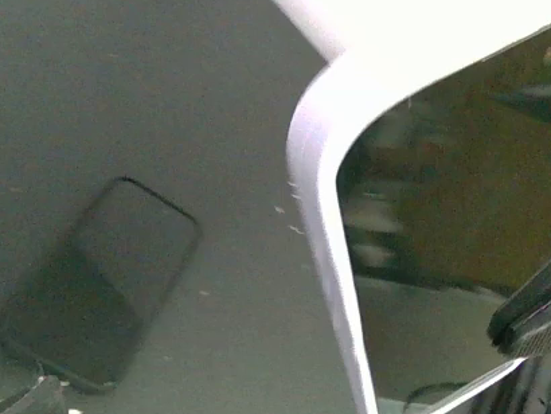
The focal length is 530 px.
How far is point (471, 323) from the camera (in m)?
0.161
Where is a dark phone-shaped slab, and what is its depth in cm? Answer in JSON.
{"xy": [98, 285], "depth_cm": 34.0}
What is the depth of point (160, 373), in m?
0.335
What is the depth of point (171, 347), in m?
0.348
